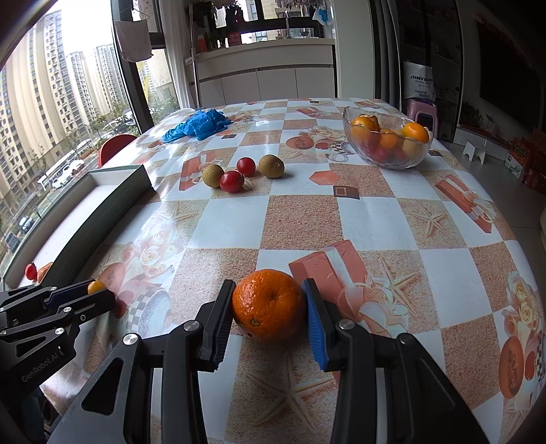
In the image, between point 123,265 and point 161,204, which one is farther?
point 161,204

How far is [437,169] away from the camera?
0.675ft

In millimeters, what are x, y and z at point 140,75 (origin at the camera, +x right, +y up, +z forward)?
(-862, 1065, 918)

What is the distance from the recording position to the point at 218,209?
0.650 ft

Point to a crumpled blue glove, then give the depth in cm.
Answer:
(196, 125), 35.6 cm

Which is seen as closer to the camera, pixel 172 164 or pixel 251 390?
pixel 251 390

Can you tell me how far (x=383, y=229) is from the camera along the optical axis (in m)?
0.15

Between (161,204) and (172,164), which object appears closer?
(161,204)

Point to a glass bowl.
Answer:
[387,157]

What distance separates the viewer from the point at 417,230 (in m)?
0.15

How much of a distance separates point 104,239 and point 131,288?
0.334 ft

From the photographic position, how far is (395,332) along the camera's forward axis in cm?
9.9

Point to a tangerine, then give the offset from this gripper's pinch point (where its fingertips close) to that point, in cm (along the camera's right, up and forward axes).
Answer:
(270, 305), offset (0.0, 0.3, -3.5)

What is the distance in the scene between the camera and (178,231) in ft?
0.60

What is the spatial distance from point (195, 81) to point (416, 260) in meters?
1.73

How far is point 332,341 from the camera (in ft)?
0.23

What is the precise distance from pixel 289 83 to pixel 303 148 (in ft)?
4.64

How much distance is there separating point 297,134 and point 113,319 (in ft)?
1.12

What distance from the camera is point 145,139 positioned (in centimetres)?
45.9

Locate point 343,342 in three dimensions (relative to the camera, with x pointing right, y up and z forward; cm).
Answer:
(3.0, -4.3, 7.1)
